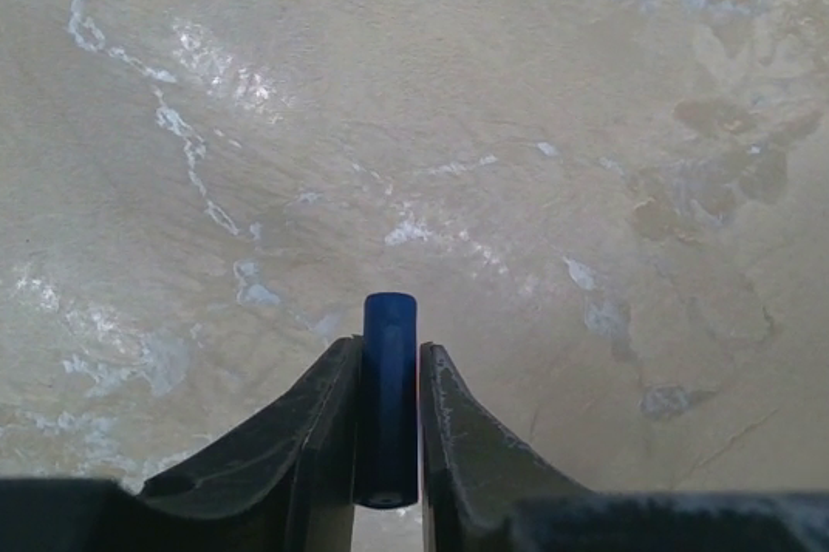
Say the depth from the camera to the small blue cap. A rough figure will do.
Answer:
12 centimetres.
